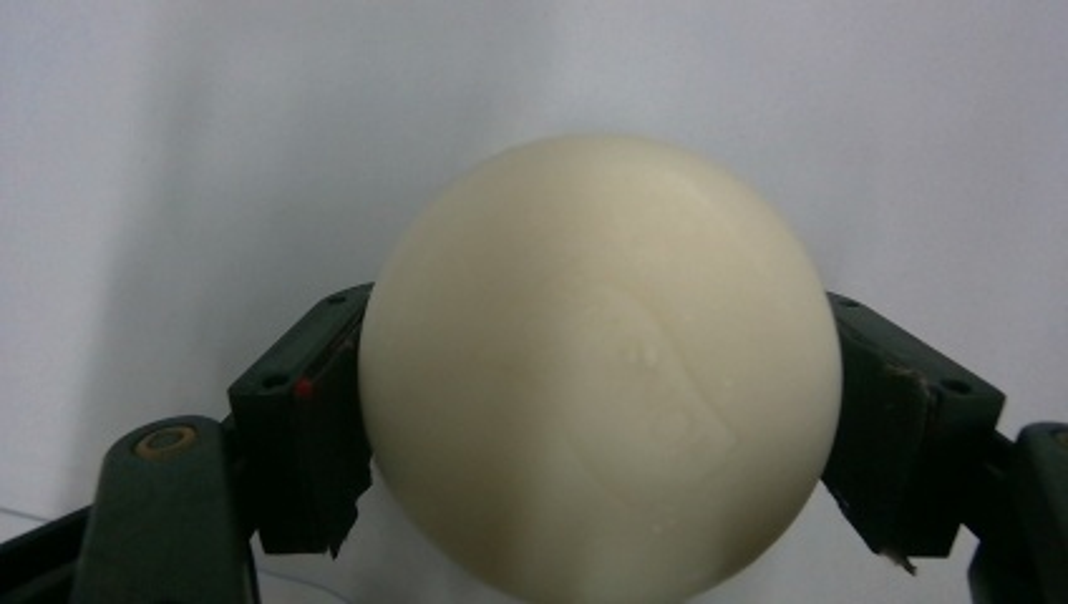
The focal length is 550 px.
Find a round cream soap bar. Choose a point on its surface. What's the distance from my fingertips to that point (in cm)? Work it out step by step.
Where the fingertips would meet: pixel (580, 338), depth ≈ 11.4 cm
Round cream soap bar: pixel (603, 368), depth ≈ 6.4 cm
Ahead = object depth − fingertip depth = 6.4 − 11.4 = -5.0 cm
Right of the fingertips ≈ -0.1 cm
Down from the fingertips ≈ 0.0 cm
Straight-line distance = √(ahead² + right² + down²) = √((-5.0)² + (-0.1)² + 0.0²) = 5.0 cm
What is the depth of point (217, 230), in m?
0.107
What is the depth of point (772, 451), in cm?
6.7
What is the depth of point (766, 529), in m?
0.069
